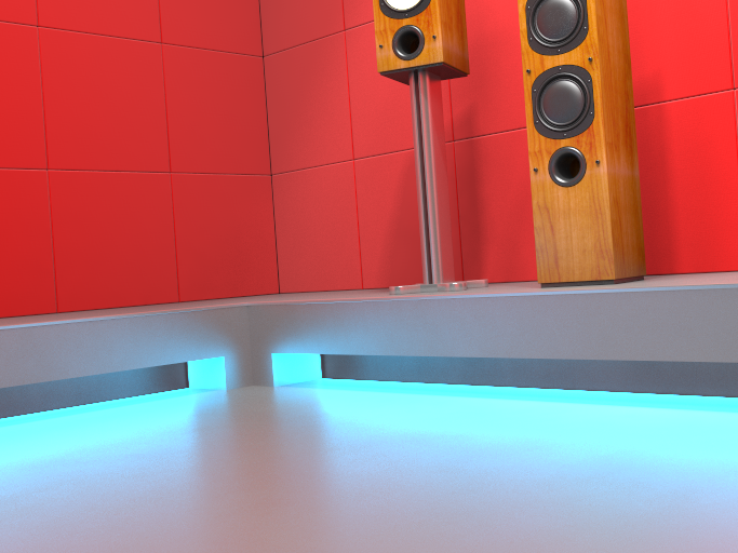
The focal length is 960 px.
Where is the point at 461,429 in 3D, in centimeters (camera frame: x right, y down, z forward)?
(18, 30, 190)

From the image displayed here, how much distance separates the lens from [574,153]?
7.71 feet

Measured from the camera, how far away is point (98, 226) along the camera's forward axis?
3.45m

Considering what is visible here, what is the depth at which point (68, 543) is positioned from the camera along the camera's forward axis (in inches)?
49.3

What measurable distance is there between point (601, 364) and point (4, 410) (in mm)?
1561

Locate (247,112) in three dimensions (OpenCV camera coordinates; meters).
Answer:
(-0.50, -0.68, 3.95)

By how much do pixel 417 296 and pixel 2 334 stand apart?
1.03 metres

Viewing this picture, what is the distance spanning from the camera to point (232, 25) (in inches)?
154

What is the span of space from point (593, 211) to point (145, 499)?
4.37ft

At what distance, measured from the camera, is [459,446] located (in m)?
1.72

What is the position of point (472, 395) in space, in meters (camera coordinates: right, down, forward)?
(0.25, 0.29, 2.36)

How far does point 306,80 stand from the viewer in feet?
12.6

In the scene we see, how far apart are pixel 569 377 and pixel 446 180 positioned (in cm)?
77

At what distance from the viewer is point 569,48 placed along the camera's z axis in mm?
2346

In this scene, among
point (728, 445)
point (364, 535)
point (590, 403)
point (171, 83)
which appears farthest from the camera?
point (171, 83)

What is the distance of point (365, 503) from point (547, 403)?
90cm

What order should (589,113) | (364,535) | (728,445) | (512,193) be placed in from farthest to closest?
(512,193) → (589,113) → (728,445) → (364,535)

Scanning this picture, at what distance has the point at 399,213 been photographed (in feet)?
11.6

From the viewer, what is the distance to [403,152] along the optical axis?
349 cm

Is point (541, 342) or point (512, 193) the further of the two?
point (512, 193)

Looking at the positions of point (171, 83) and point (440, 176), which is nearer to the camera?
point (440, 176)

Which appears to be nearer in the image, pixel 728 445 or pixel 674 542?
pixel 674 542

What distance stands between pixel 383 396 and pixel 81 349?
31.5 inches
